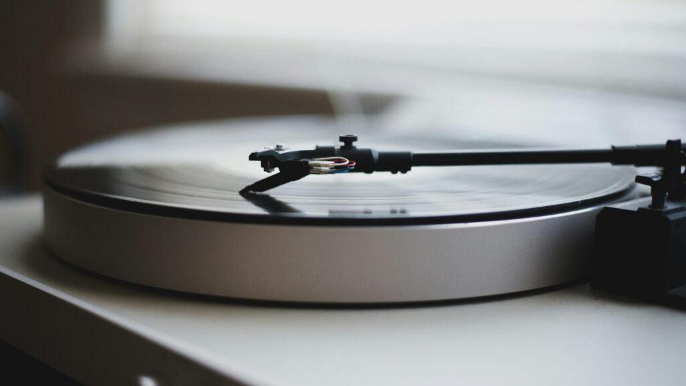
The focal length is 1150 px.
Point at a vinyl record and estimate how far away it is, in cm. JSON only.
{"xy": [325, 201], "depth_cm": 54.7}
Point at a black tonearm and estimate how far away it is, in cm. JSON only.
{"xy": [412, 159], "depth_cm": 56.8}
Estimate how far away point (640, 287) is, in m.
0.526
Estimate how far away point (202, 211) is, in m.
0.512
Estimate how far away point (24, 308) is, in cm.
54.1
